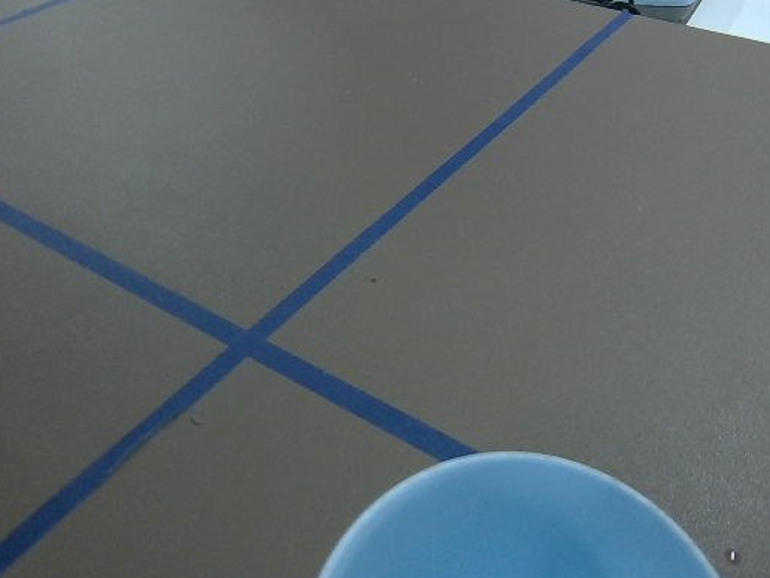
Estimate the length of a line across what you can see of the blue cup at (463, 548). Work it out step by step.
True size ≈ 6.7 cm
Endpoints: (335, 548), (696, 548)
Size in the image = 696 − 335 = 361 px
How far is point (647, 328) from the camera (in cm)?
28.2
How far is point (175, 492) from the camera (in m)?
0.23
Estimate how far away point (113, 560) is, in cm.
21.1
